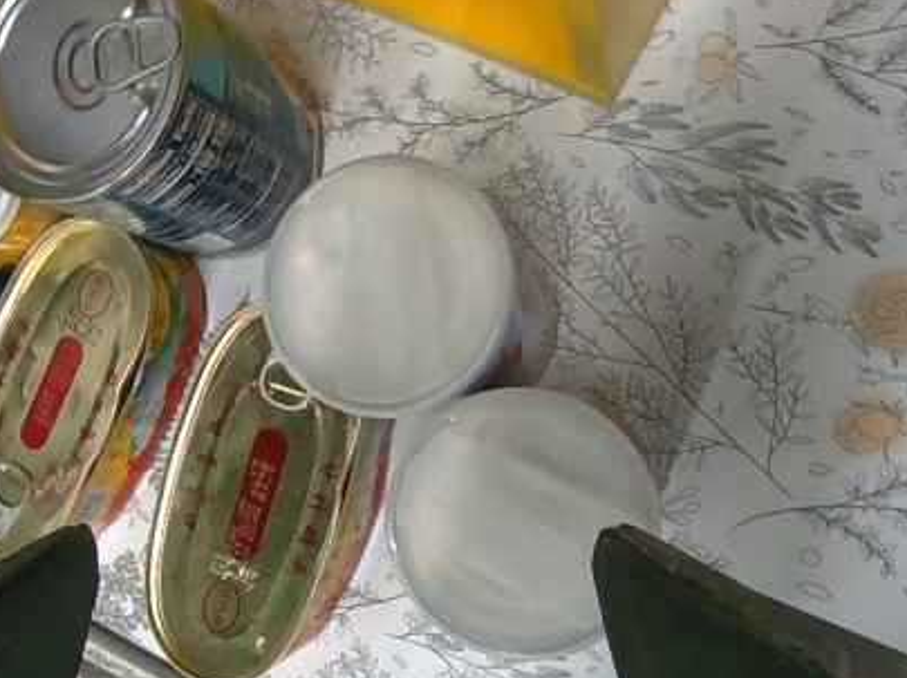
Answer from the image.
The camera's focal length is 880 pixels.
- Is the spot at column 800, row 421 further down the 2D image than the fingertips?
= no
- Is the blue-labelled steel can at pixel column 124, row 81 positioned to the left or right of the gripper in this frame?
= left
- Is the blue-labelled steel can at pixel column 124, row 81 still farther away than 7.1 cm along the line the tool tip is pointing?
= yes
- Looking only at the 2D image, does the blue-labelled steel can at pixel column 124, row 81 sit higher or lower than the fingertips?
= higher
